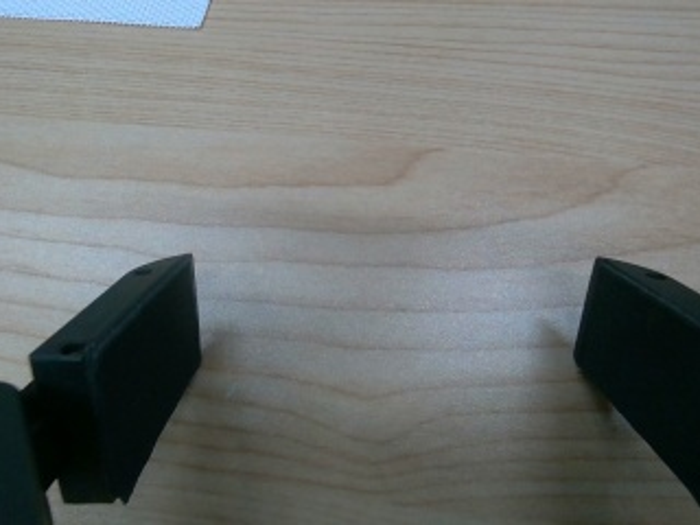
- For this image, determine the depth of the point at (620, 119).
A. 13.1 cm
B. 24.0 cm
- A. 13.1 cm
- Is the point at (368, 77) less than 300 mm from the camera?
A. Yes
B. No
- A. Yes
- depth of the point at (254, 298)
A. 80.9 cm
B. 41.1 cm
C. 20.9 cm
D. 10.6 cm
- D. 10.6 cm
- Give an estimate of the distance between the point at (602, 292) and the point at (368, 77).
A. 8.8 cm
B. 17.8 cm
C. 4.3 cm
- A. 8.8 cm
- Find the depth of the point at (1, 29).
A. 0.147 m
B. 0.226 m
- A. 0.147 m
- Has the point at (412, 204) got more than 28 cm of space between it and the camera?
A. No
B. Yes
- A. No
